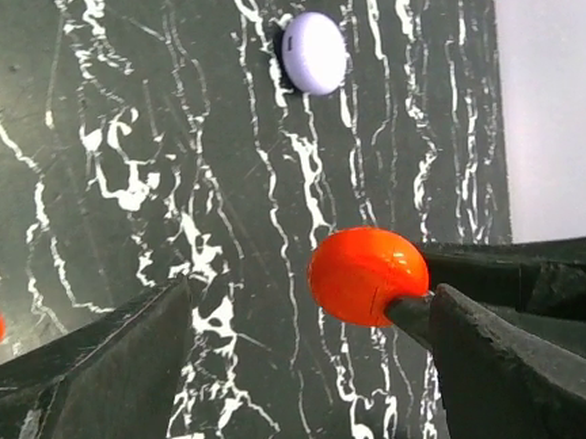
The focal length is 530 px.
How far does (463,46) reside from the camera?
53.8 centimetres

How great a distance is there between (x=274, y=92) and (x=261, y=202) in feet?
0.218

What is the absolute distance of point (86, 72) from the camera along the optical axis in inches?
8.83

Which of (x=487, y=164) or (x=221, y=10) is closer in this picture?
(x=221, y=10)

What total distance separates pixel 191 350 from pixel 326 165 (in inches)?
6.02

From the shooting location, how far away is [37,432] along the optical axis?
0.229ft

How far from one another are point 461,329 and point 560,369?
0.031 meters

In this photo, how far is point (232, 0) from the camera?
0.289 metres

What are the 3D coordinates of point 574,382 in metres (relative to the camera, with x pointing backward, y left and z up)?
(-0.074, -0.040, -0.023)

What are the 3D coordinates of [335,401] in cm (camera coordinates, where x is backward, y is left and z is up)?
(-36.6, -3.0, -12.6)

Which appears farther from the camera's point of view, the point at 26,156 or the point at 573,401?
the point at 26,156

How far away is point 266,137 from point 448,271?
0.461 ft

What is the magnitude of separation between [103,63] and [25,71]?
0.034 meters

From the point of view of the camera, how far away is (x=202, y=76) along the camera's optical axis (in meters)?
0.273

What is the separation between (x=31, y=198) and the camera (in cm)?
20.7

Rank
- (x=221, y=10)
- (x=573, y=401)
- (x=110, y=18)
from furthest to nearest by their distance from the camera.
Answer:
(x=221, y=10) > (x=110, y=18) > (x=573, y=401)

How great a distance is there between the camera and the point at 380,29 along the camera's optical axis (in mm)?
411

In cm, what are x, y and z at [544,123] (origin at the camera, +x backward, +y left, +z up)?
(-65.2, -31.5, 12.0)

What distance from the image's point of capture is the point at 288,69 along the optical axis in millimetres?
316

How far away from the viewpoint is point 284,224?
323mm

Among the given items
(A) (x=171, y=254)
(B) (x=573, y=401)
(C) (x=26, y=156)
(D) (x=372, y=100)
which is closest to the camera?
(B) (x=573, y=401)

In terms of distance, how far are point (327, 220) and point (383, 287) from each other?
155 millimetres

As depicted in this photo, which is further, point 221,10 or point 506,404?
point 221,10
